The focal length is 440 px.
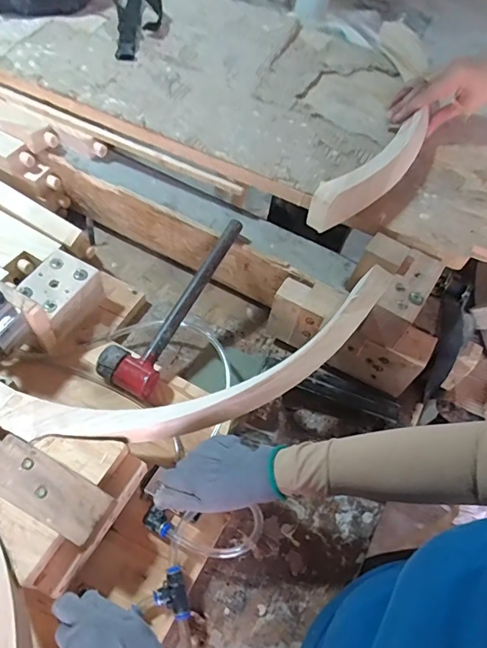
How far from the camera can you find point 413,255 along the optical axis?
24.44 inches

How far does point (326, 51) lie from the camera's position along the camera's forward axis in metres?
0.864

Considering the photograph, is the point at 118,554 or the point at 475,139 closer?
the point at 118,554

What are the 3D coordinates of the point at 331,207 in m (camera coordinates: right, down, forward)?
(0.102, -0.131, 0.562)

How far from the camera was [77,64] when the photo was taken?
78.0cm

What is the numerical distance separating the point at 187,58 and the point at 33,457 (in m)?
0.705

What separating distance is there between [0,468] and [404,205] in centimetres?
61.9

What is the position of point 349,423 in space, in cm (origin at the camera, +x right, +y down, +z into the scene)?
(15.3, 15.1, 63.6)

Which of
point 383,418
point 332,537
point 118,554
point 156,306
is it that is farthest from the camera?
point 156,306

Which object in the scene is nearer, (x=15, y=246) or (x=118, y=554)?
(x=118, y=554)

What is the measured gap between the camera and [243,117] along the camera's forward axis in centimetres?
73.3

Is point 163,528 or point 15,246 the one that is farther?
point 15,246

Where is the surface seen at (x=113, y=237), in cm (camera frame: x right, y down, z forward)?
(-23.8, -14.7, 81.7)

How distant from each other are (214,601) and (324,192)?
0.515m

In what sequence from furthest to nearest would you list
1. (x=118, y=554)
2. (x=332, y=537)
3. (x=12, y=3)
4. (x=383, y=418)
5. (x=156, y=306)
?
(x=12, y=3)
(x=156, y=306)
(x=383, y=418)
(x=332, y=537)
(x=118, y=554)

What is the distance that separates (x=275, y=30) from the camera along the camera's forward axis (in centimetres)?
89.2

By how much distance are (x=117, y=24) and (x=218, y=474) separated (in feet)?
2.666

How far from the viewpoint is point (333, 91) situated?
2.646ft

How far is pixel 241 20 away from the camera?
0.897 metres

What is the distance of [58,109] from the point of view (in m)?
0.748

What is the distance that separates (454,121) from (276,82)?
0.285 meters

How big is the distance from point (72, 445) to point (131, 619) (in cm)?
19.4

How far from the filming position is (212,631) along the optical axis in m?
0.454
